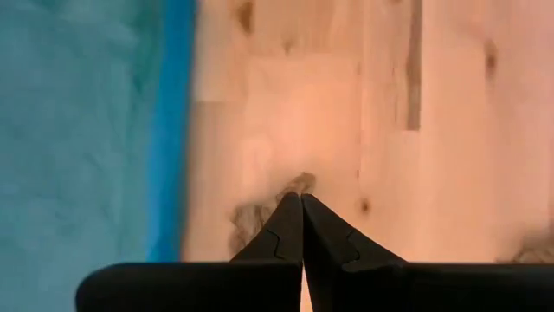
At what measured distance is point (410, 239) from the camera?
0.654 ft

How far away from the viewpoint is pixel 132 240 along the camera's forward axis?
184mm

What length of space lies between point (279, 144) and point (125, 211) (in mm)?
115

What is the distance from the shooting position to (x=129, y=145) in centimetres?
18.8

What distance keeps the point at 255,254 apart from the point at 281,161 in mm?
152

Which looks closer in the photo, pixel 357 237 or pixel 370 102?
pixel 357 237

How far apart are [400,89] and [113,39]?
0.687ft

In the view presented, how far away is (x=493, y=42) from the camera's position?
20.6 centimetres

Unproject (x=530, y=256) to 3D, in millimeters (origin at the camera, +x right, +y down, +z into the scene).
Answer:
(173, 67, 191)

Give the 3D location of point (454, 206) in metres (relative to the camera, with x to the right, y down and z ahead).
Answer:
(0.125, 0.034, 0.199)

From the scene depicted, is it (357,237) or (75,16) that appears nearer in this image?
(357,237)

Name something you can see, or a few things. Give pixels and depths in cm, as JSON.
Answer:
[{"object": "small brown paper scrap", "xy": [259, 212], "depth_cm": 20.8}]

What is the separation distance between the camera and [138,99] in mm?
191

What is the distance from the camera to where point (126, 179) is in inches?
7.37

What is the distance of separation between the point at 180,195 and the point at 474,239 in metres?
0.212

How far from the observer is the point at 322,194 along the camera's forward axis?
0.206 meters

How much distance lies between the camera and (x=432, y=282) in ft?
0.116
